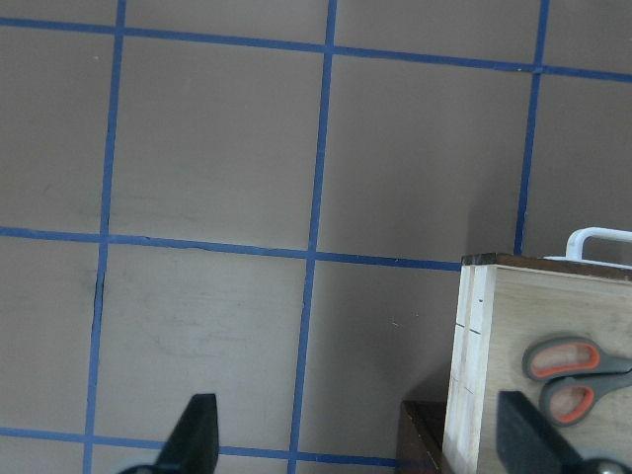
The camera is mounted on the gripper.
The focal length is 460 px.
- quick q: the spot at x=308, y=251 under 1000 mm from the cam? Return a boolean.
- true
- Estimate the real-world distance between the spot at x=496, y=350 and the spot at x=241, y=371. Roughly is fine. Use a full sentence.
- The 3D distance between the spot at x=496, y=350 and the spot at x=241, y=371 comes to 285 mm.
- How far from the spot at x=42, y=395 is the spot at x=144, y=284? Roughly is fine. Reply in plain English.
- Straight-line distance, the spot at x=144, y=284 to the spot at x=42, y=395: 179 mm.
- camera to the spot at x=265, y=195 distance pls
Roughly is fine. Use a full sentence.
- Along the camera's viewing axis, the spot at x=265, y=195 is 532 mm out.
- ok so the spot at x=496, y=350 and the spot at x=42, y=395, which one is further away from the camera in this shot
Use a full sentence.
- When the spot at x=496, y=350 and the spot at x=42, y=395 are compared by camera distance, the farther is the spot at x=42, y=395.
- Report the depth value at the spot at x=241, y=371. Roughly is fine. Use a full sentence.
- The estimated depth of the spot at x=241, y=371 from the camera is 537 mm.
